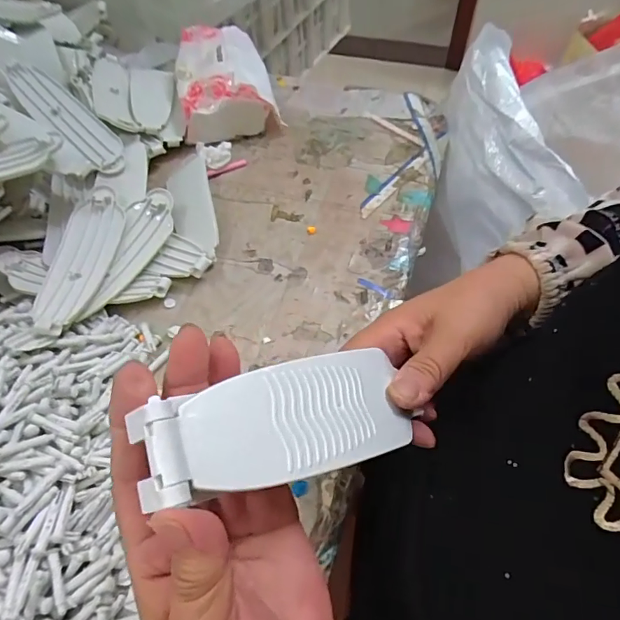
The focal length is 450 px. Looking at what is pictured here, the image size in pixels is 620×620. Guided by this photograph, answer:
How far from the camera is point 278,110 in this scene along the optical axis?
21.83 inches

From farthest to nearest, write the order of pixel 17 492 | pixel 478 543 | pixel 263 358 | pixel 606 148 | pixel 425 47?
pixel 425 47, pixel 606 148, pixel 263 358, pixel 17 492, pixel 478 543

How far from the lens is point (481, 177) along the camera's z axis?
484 millimetres

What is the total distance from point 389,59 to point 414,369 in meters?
2.20

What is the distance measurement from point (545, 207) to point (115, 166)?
1.431 ft

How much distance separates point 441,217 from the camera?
0.57 m

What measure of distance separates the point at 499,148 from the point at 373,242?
16.0 cm

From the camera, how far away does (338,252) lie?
444 millimetres

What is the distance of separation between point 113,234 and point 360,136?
308 millimetres

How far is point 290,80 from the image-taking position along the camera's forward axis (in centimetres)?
62.1

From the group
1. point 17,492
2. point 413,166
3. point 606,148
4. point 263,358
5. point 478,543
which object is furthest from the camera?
point 606,148

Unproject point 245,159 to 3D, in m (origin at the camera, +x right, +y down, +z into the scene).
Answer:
(-0.075, -0.175, 0.526)

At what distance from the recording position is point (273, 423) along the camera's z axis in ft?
0.59

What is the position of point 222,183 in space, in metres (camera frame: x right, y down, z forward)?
(-0.098, -0.142, 0.509)

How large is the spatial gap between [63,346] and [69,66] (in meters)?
0.36

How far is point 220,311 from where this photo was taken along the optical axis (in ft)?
1.38

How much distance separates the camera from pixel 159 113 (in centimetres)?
57.8

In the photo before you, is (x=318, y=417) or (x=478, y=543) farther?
(x=478, y=543)

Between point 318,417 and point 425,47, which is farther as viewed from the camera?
point 425,47

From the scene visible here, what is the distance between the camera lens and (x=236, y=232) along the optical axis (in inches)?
18.43

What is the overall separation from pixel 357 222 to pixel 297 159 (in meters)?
0.12

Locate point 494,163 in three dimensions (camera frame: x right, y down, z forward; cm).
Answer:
(19.0, -15.1, 46.6)

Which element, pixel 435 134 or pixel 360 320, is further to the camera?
pixel 435 134
